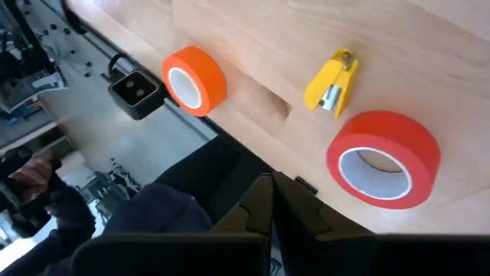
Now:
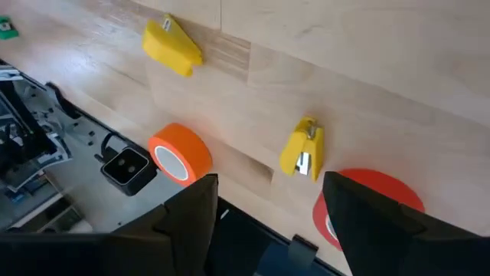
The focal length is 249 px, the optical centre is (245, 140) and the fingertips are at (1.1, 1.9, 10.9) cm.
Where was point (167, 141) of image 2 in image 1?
[185, 62]
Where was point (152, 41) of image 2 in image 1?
out of view
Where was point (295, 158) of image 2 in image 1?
[323, 91]
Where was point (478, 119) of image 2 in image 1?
out of view
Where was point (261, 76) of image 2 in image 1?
out of view
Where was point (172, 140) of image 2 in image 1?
[190, 63]
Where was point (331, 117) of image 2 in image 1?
[371, 50]
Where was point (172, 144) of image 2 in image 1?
[190, 66]
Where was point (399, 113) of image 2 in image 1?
[452, 50]
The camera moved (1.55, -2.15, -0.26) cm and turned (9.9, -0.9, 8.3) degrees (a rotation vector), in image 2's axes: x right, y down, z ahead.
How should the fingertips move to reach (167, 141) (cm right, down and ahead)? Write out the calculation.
Match in image 1: (185, 62)
Lens distortion: small
With the camera's turn undone = (185, 62) rotated by (-9.9, 0.9, -8.3) degrees = (184, 116)
Shift in y = 116 - 141 = -25 px
Pixels from centre = 116 - 140 = -24 px
Depth = (focal length * move down - pixels from centre * move ahead) / shift = (249 * (-2.15) - (-24) * (-0.26)) / (-25) = (-535.35 - 6.24) / (-25) = -541.59 / (-25) = 21.7 cm
Right of the camera = (x - centre x) * depth / focal length = (167 - 245) * 21.7 / 249 = -6.8 cm
Down from the camera = (y - centre y) * depth / focal length = (141 - 140) * 21.7 / 249 = 0.1 cm
From the fingertips = (right, down, depth) - fingertips = (-6.8, 0.1, 21.7) - (1.1, 1.9, 10.9) = (-7.9, -1.8, 10.8) cm
Between the fingers? no
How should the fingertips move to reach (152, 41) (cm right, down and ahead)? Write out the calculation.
Match in image 1: out of view, so can't triangulate
Depth ~ 15.4 cm
Right of the camera = (x - centre x) * depth / focal length = (152 - 245) * 15.4 / 249 = -5.8 cm
Down from the camera = (y - centre y) * depth / focal length = (41 - 140) * 15.4 / 249 = -6.1 cm
From the fingertips = (right, down, depth) - fingertips = (-5.8, -6.1, 15.4) - (1.1, 1.9, 10.9) = (-6.9, -8.0, 4.5) cm
Between the fingers? no
